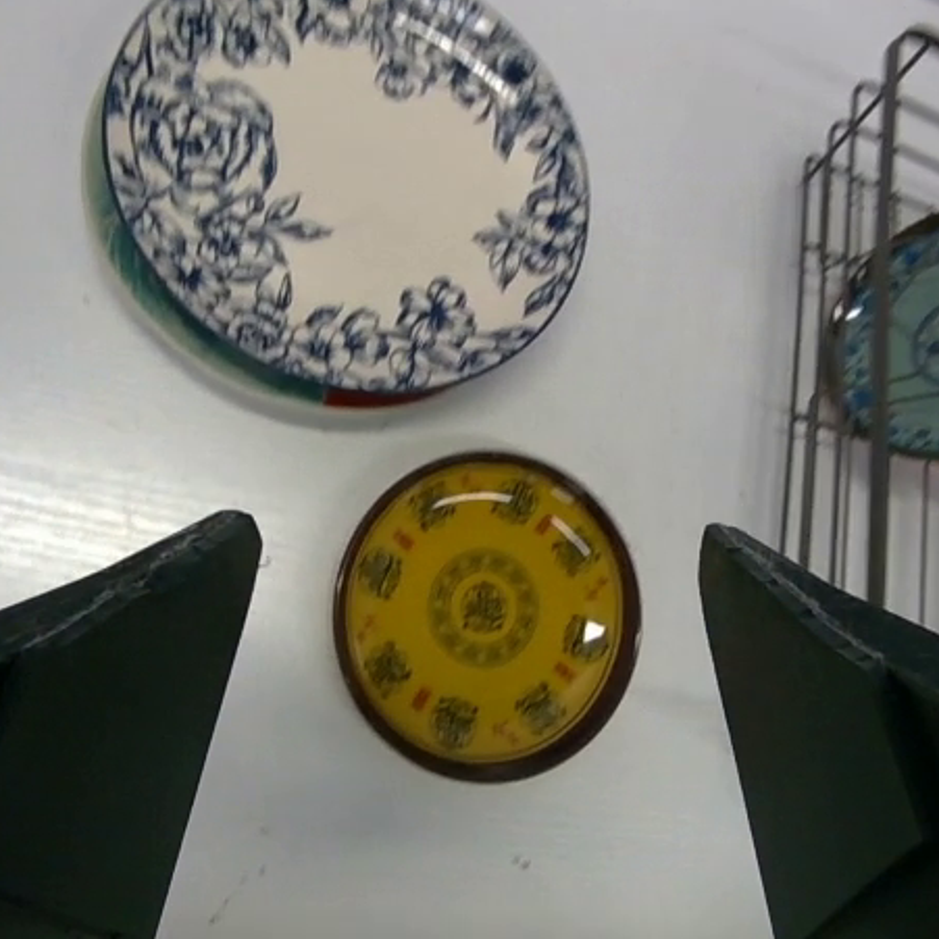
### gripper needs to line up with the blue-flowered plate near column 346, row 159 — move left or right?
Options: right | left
left

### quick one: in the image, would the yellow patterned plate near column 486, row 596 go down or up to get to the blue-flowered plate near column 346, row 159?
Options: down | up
up

